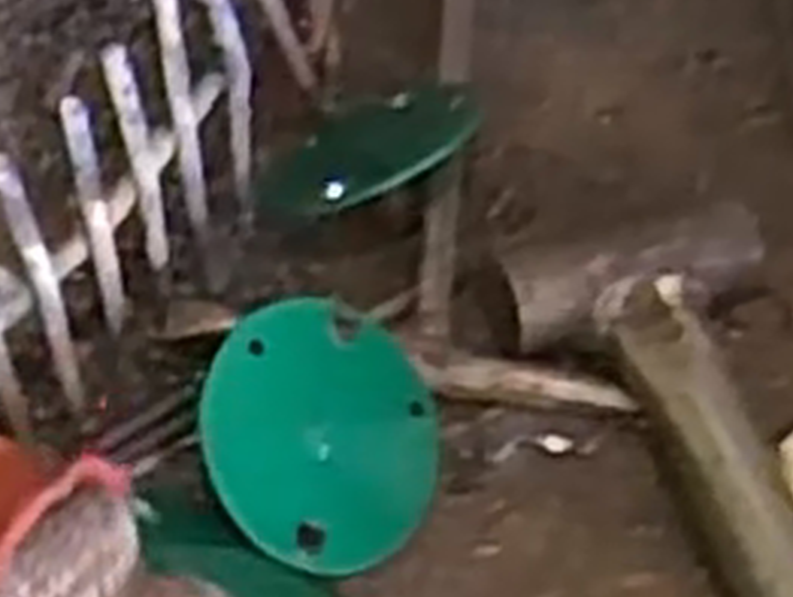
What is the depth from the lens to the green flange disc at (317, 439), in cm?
44.5
